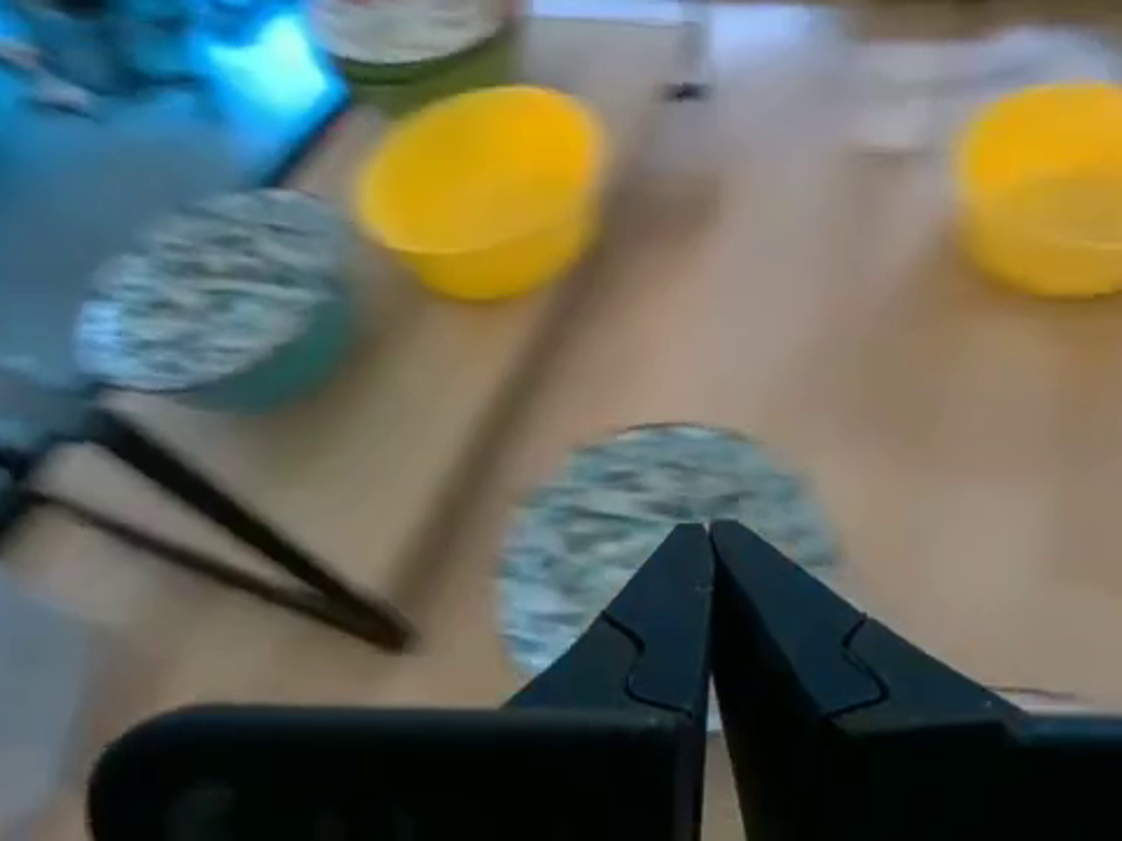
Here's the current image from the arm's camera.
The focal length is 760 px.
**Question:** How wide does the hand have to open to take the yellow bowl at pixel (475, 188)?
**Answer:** 11.4cm

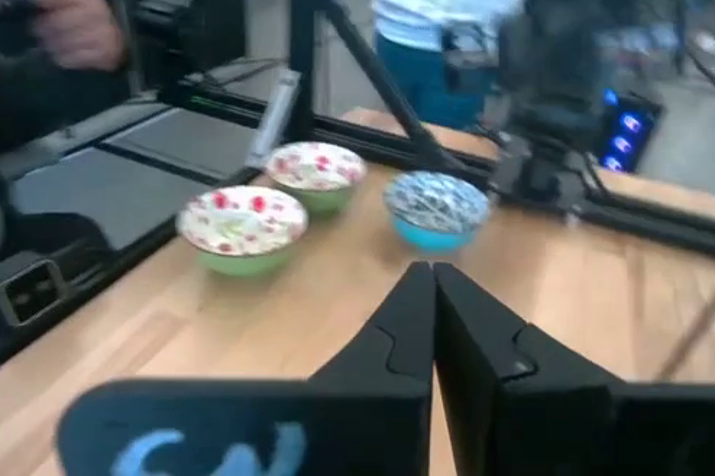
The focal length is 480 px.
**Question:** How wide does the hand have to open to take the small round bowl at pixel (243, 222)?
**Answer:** 11.7cm

